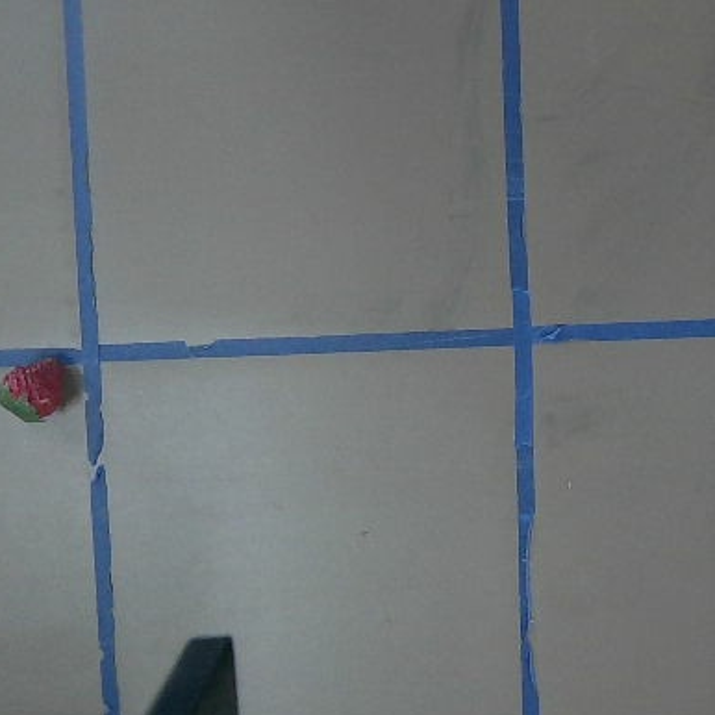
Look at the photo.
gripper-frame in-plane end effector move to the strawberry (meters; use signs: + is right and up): -0.23, 0.00
